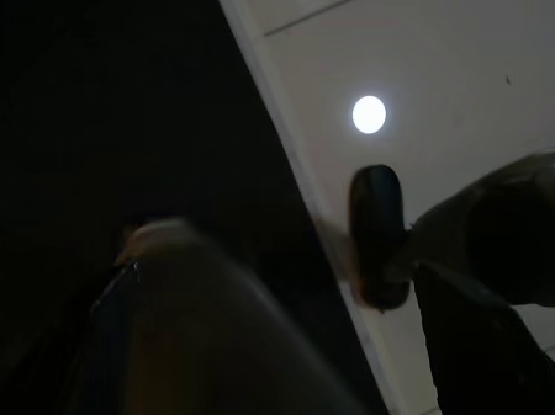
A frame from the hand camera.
I need to know: is the spot at (x=294, y=41) over 1000 millimeters from the camera? Answer yes or no.
no
Is the spot at (x=120, y=281) nearer to the point the photo was taken from than the spot at (x=373, y=262)? Answer yes or no.
yes
Tell me which of the spot at (x=85, y=336) and the spot at (x=207, y=6) sits nearer to the lens.
the spot at (x=85, y=336)
